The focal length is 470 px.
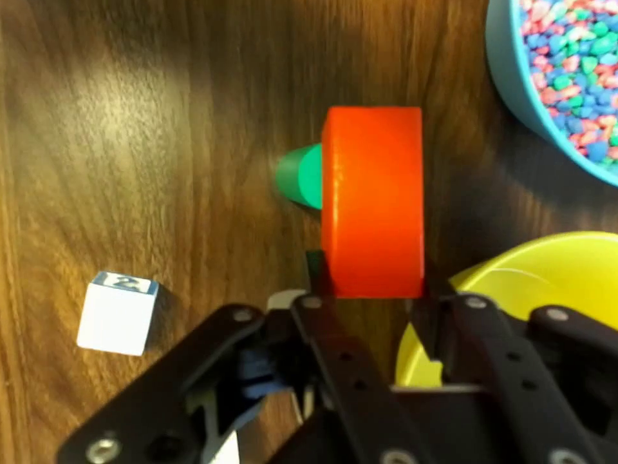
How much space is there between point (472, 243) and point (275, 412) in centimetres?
15.4

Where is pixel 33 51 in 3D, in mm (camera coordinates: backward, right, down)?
(-219, -132, -86)

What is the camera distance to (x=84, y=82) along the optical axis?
0.226 metres

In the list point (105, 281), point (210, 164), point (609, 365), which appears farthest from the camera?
point (210, 164)

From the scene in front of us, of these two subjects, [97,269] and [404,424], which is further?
[97,269]

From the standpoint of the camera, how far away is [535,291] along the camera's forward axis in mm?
295

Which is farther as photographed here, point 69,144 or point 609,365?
point 69,144

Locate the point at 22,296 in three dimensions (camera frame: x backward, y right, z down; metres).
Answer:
(-0.233, -0.147, 0.033)

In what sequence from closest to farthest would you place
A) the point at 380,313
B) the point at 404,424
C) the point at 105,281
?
the point at 404,424 < the point at 105,281 < the point at 380,313

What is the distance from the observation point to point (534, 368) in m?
0.097

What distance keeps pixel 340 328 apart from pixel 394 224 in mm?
45

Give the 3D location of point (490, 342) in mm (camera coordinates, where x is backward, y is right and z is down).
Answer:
(-106, 39, 24)

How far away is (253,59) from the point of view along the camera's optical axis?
244 mm

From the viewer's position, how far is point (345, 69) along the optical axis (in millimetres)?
256

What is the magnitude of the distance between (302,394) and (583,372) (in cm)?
6.7

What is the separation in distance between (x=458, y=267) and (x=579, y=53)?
0.419 feet

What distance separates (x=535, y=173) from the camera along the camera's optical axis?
0.957 feet

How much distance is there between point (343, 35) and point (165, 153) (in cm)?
11.3

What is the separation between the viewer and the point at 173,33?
0.233m

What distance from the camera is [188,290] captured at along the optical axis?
253 mm

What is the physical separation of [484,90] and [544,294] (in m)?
0.127

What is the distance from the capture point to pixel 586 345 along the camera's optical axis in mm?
113

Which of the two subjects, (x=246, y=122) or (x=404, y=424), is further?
(x=246, y=122)
